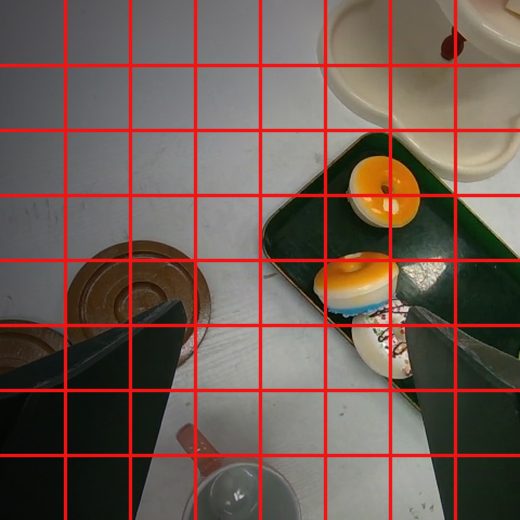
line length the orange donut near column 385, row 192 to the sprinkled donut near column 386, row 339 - 14 cm
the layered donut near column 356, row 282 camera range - 33 cm
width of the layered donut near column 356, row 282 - 7 cm
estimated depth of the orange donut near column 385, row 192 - 39 cm
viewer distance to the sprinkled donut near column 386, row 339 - 33 cm
